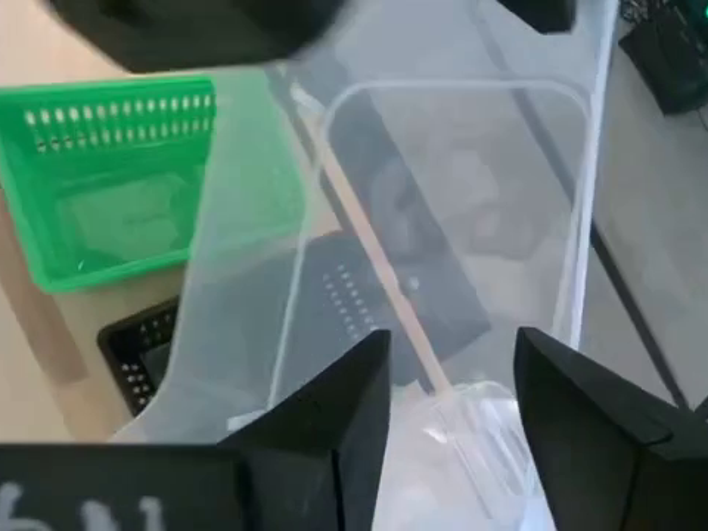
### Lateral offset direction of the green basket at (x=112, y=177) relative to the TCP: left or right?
left

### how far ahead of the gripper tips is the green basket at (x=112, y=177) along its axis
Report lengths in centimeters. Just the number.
24.9

